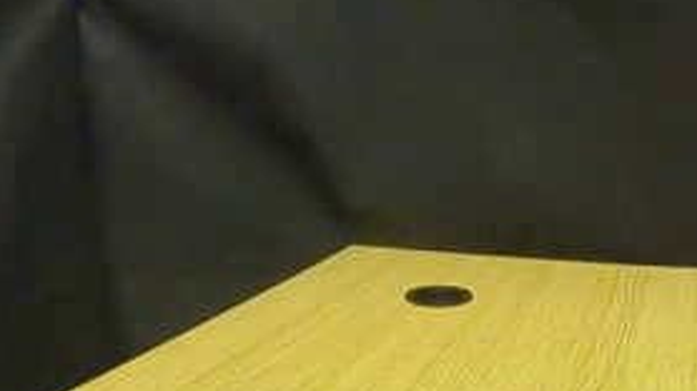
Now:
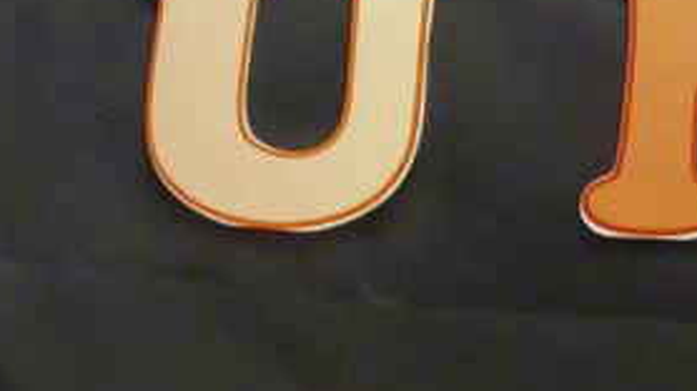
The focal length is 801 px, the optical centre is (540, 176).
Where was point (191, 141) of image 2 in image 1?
out of view
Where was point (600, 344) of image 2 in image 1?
out of view
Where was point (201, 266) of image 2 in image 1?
out of view
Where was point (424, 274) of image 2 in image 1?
out of view
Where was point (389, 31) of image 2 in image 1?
out of view
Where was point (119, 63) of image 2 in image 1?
out of view
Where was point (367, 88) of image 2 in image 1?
out of view
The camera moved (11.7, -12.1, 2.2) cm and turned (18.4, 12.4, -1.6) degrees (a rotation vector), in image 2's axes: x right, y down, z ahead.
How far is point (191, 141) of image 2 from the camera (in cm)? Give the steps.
In image 1: out of view, so can't triangulate
Estimated depth ≈ 69.5 cm
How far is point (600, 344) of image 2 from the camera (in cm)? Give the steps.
In image 1: out of view, so can't triangulate
Estimated depth ≈ 66.6 cm
